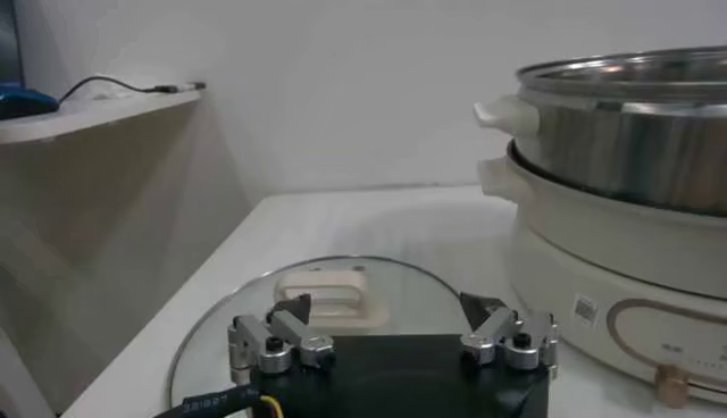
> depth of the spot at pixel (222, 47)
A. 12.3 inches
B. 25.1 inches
B.
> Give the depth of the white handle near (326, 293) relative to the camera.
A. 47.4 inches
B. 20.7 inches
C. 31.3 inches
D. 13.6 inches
D.
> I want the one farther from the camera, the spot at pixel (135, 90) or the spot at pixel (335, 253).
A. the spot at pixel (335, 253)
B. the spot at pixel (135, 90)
B.
